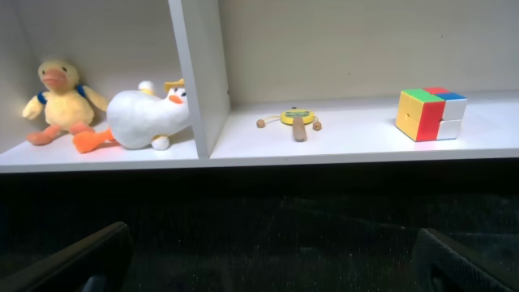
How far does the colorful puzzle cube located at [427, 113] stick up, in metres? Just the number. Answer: 0.052
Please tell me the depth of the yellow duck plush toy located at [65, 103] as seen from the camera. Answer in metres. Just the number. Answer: 0.408
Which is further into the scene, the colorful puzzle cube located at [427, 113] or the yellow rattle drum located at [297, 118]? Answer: yellow rattle drum
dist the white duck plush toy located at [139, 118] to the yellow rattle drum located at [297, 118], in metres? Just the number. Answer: 0.210
